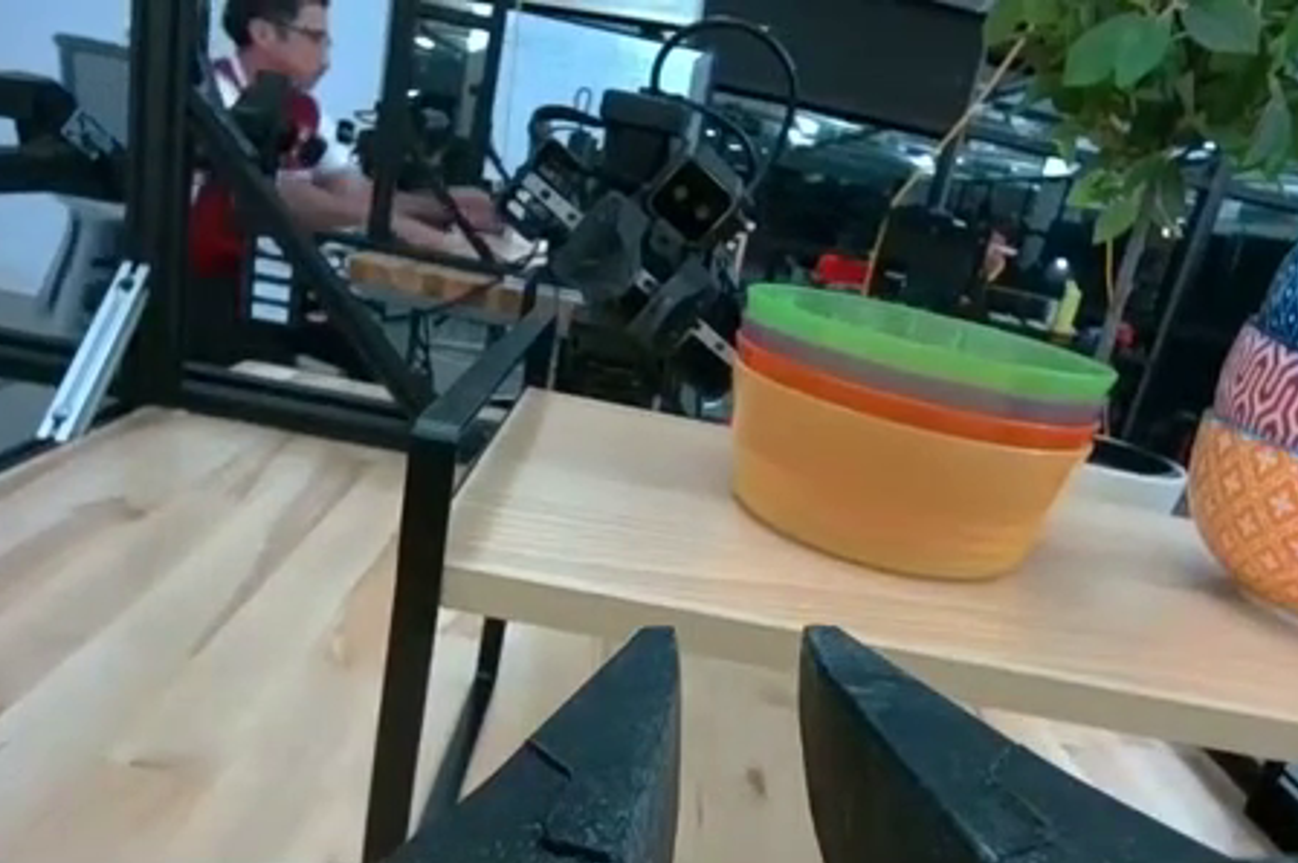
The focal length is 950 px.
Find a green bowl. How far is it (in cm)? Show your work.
Pixel: (928, 351)
Edges: (751, 300), (1108, 389)
Apparent size = √((1108 - 751)² + (389 - 300)²) = 368 px
Real size ≈ 10.4 cm
Depth = focal length × real size / apparent size = 950 × 10.4 / 368 = 26.8 cm
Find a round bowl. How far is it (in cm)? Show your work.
Pixel: (917, 502)
Edges: (735, 447), (1044, 523)
Apparent size = √((1044 - 735)² + (523 - 447)²) = 318 px
Real size ≈ 9.5 cm
Depth = focal length × real size / apparent size = 950 × 9.5 / 318 = 28.4 cm
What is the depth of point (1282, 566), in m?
0.29
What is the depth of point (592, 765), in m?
0.07
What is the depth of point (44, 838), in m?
0.31
